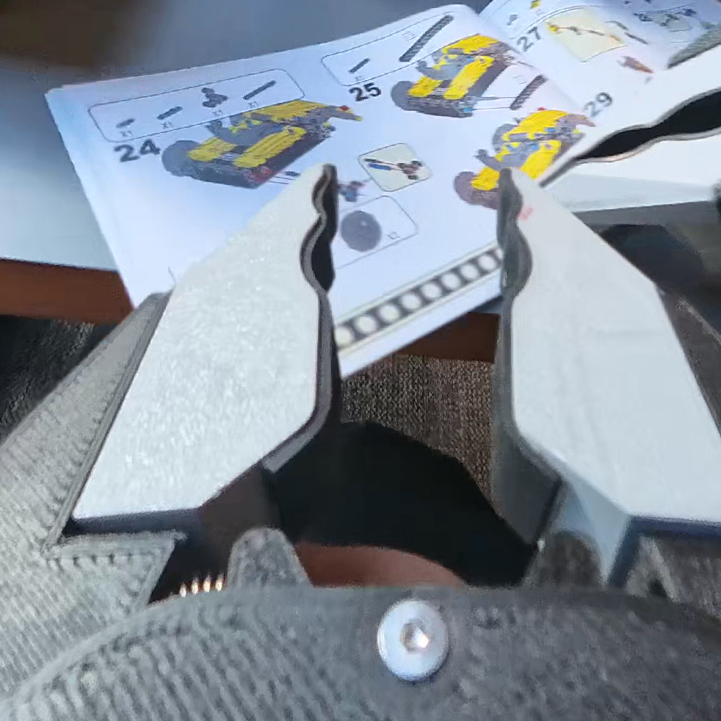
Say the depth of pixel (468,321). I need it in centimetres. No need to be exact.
Close to 18 cm.

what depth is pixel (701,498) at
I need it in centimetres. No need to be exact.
7 cm.

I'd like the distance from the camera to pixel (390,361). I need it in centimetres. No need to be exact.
About 94 cm.

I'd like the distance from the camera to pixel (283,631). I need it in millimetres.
About 58 mm.

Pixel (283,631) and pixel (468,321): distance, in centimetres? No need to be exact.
Somewhere around 14 cm.

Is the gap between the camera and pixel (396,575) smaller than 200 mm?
Yes.

